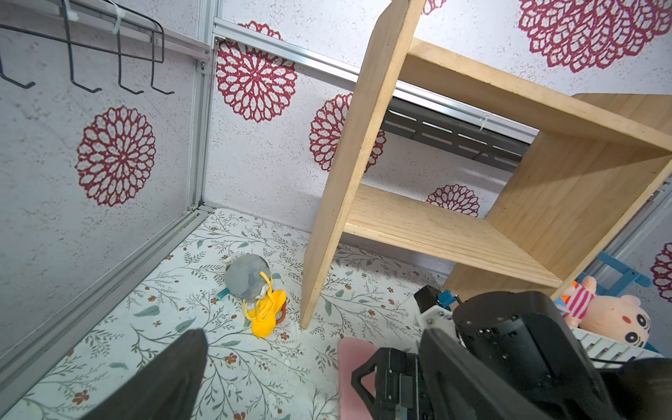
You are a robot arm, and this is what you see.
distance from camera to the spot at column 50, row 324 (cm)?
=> I'd say 33 cm.
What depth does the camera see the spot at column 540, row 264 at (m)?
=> Close to 0.42 m.
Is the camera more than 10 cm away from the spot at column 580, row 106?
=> Yes
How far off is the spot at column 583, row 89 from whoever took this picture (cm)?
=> Looks like 56 cm.
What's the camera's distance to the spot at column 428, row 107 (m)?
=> 0.56 m.
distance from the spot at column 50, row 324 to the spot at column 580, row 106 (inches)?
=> Around 29 in, point to point.
